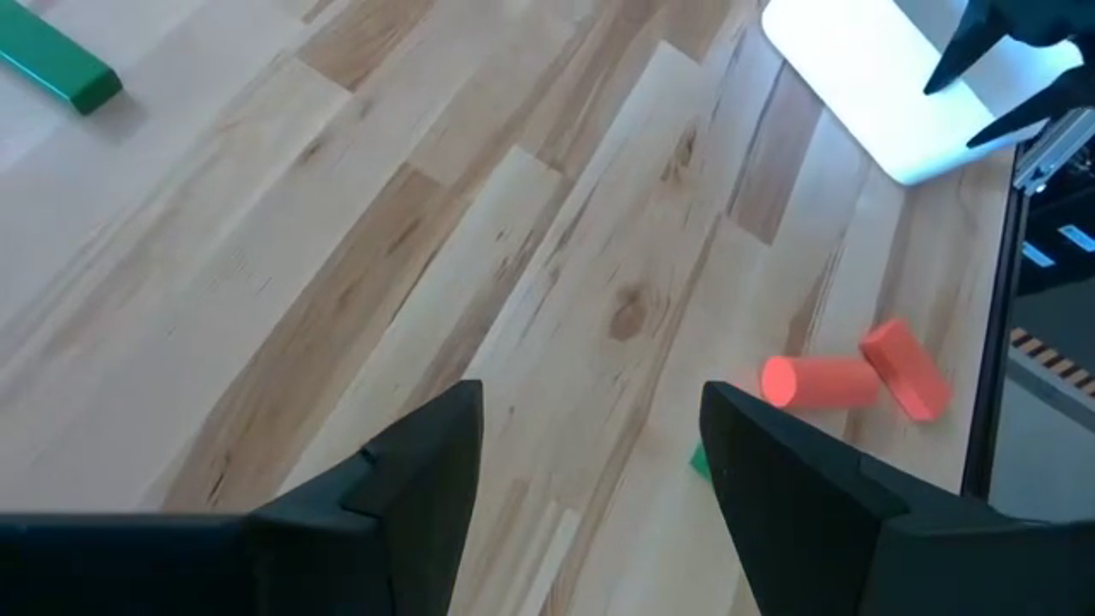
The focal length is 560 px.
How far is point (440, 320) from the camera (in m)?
0.288
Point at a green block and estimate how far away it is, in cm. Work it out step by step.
Pixel: (40, 50)
Edge pixels: (36, 80), (66, 36)
Size in pixels = sqrt((66 - 36)^2 + (80 - 36)^2) = 53 px
Real size: about 2.5 cm
Depth = focal length * real size / size in pixels = 560 * 2.5 / 53 = 26.4 cm
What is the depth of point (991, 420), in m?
0.380
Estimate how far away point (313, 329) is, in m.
0.268
